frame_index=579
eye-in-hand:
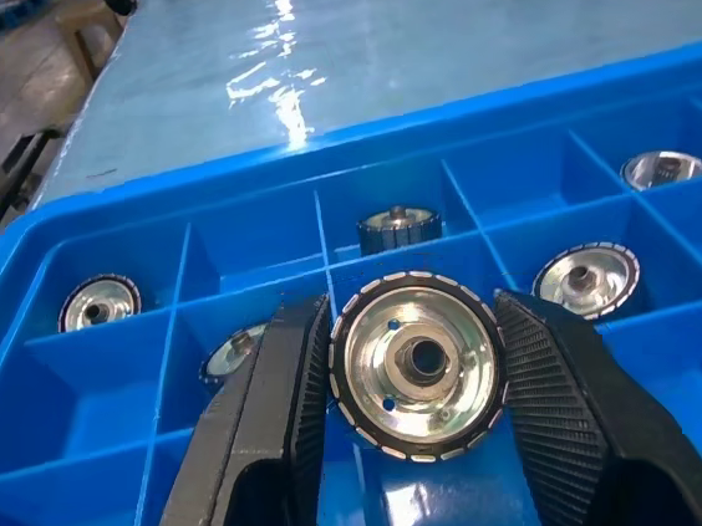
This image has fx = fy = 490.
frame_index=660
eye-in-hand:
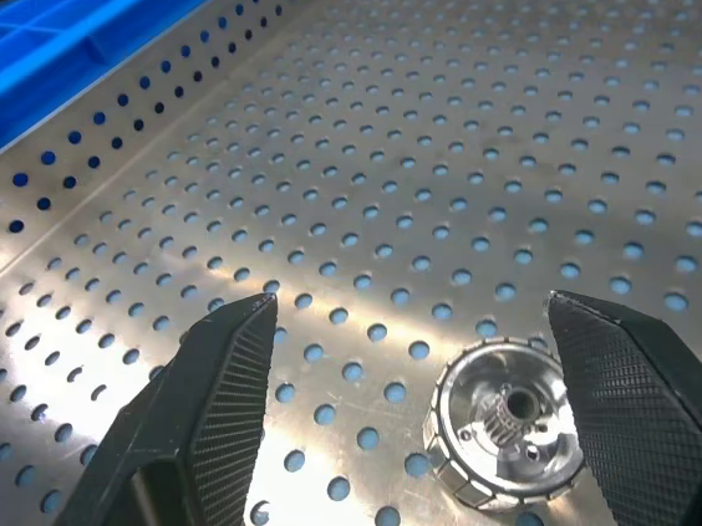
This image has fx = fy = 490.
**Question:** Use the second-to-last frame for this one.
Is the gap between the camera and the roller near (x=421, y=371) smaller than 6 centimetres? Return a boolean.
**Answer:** false

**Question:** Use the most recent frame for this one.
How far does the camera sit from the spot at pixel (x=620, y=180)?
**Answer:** 19.6 centimetres

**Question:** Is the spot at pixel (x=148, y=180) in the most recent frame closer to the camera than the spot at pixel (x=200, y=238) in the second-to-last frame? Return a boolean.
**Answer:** false

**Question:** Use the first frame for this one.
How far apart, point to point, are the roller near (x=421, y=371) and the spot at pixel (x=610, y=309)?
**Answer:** 8.7 centimetres

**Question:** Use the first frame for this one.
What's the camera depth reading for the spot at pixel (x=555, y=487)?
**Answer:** 7.1 centimetres

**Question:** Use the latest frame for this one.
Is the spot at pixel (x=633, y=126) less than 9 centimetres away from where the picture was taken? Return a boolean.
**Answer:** false

